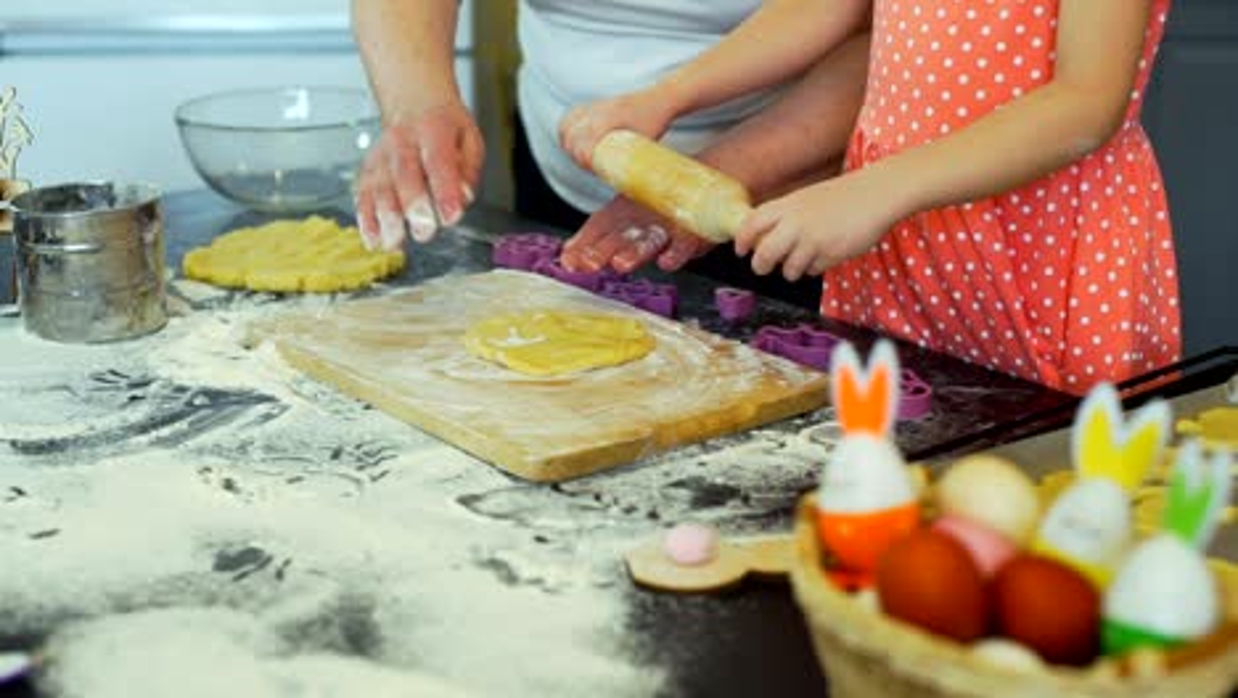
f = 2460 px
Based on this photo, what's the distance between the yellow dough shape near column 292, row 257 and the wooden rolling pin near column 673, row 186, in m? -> 0.398 m.
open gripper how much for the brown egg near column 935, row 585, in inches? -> 1.8 in.
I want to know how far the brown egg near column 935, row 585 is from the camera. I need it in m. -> 1.166 m.
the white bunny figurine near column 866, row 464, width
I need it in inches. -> 1.6 in.
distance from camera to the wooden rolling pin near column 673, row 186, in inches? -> 67.6 in.
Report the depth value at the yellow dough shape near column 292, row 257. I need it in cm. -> 197.4 cm.
